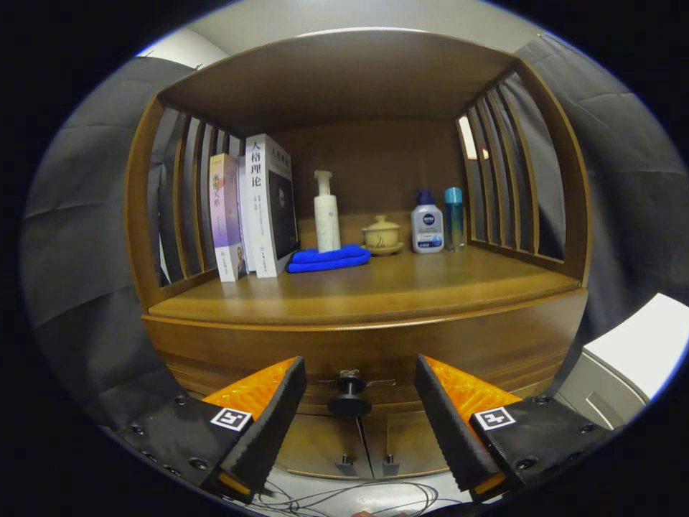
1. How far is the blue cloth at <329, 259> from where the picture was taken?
37.1cm
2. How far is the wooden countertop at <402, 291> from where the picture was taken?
23.1cm
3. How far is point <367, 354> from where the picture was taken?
17.7cm
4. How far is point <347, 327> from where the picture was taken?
17.8cm
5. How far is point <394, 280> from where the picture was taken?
27.0cm
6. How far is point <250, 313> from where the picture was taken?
20.6cm
